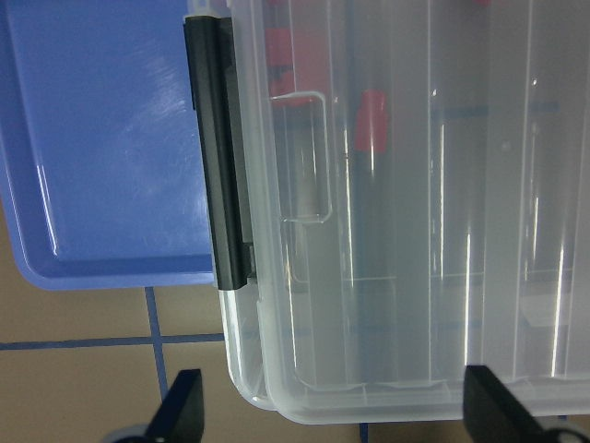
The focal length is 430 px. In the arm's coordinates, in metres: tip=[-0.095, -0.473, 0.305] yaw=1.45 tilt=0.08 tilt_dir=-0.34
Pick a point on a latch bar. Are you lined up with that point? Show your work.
Latch bar: pixel (215, 157)
Spot straight below the gripper: (315, 221)
Offset right in the image ≈ -0.067 m
Offset up in the image ≈ 0.077 m
Image right, in the arm's axes = (cos(yaw), sin(yaw)) = (cos(1.45), sin(1.45)) = (0.121, 0.993)
Image up, in the arm's axes = (-sin(yaw), cos(yaw)) = (-0.993, 0.121)
Move = offset right × image right + offset up × image up = -0.067 × (0.121, 0.993) + 0.077 × (-0.993, 0.121) = (-0.085, -0.057) m
Goal = tip + move = (-0.095, -0.473) + (-0.085, -0.057) = (-0.180, -0.530) m
Distance to move = √((-0.085)² + (-0.057)²) = 0.102 m
Lined up (within 0.02 m)? 0.102 ≥ 0.02, so no
